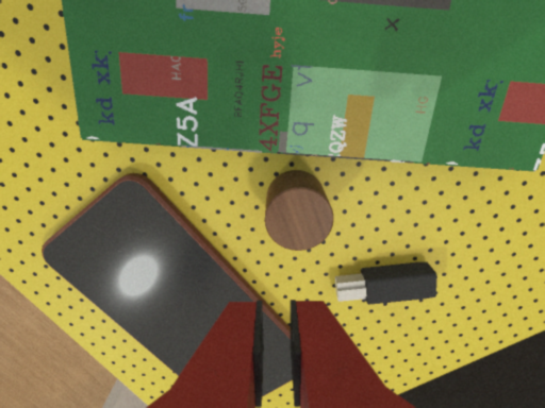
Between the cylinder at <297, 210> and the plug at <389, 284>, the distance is 7.0 cm.
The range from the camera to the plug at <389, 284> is 17.0 cm.
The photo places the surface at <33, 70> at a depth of 14.8 cm.
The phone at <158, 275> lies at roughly 17.6 cm from the camera.
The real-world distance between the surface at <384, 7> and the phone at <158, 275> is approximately 16.0 cm.
